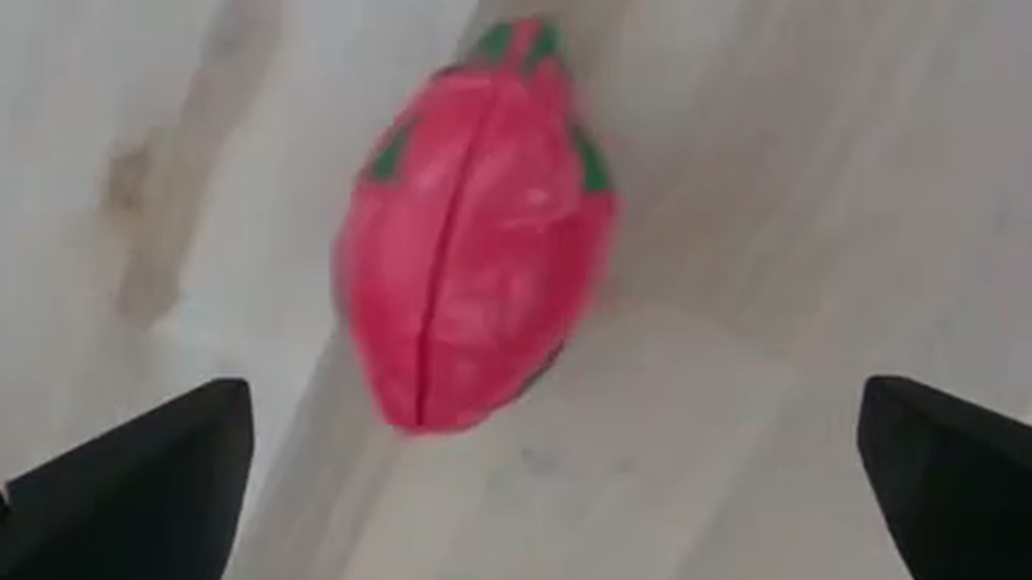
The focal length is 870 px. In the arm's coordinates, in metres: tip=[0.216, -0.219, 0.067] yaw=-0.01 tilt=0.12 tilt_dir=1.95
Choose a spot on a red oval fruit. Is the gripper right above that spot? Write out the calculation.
Red oval fruit: pixel (471, 247)
Spot straight below the gripper: (556, 335)
Offset right in the image ~ -0.014 m
Offset up in the image ~ 0.016 m
Image right, in the arm's axes = (cos(yaw), sin(yaw)) = (cos(-0.01), sin(-0.01)) = (1.000, -0.010)
Image up, in the arm's axes = (-sin(yaw), cos(yaw)) = (0.010, 1.000)
Move = offset right * image right + offset up * image up = -0.014 * (1.000, -0.010) + 0.016 * (0.010, 1.000) = (-0.014, 0.016) m
Goal = tip + move = (0.216, -0.219) + (-0.014, 0.016) = (0.202, -0.203) m
Distance to move = sqrt((-0.014)**2 + 0.016**2) = 0.021 m
Lined up (within 0.02 m)? 0.021 >= 0.02, so no
